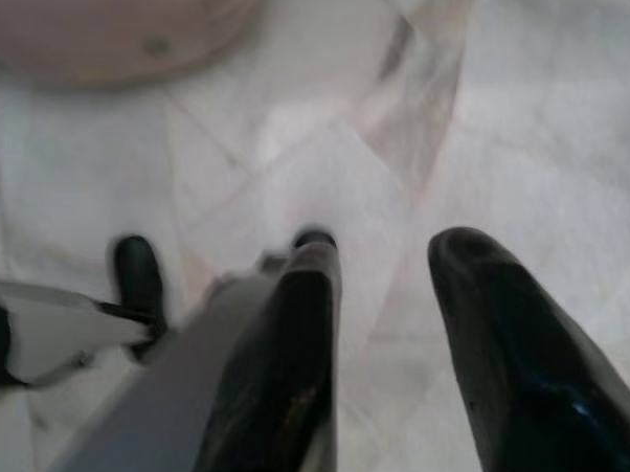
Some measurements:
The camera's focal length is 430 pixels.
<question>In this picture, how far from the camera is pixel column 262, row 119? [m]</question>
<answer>approximately 0.611 m</answer>
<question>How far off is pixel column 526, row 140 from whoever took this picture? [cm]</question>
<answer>approximately 60.6 cm</answer>
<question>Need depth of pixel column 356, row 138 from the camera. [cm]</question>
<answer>approximately 61.1 cm</answer>
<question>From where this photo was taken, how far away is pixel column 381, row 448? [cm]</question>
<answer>approximately 65.7 cm</answer>
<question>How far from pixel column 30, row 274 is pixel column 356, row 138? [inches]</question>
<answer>approximately 20.9 in</answer>
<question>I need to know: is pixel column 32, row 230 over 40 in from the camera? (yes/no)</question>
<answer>no</answer>
